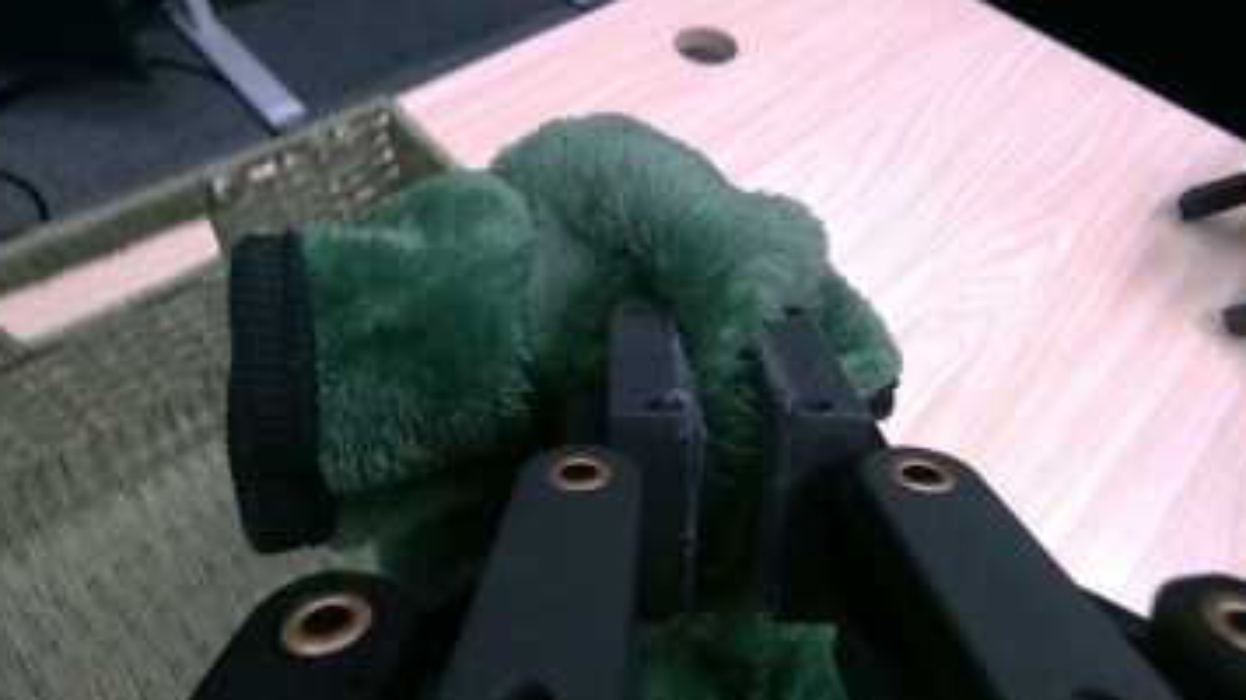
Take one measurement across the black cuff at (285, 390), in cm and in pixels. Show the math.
True span ≈ 1.2 cm
Opposite edges: (228, 398), (318, 387)
Span in pixels = sqrt((318 - 228)^2 + (398 - 387)^2) = 91 px
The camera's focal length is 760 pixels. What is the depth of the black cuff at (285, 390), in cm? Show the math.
Depth = focal length * true span / span in pixels = 760 * 1.2 / 91 = 10.0 cm
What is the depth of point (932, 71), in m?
0.59
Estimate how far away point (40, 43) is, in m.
1.29
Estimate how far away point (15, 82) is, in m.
1.44
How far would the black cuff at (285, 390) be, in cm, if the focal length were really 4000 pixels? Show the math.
Depth = focal length * true span / span in pixels = 4000 * 1.2 / 91 = 52.7 cm
